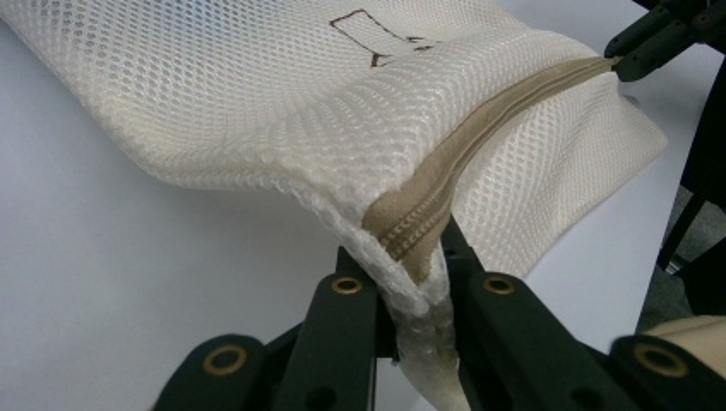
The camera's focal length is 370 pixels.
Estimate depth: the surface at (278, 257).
15.7 cm.

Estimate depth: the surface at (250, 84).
18.6 cm.

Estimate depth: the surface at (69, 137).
16.2 cm.

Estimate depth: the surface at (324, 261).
16.0 cm.

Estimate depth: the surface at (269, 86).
19.0 cm.

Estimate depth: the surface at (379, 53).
23.2 cm.

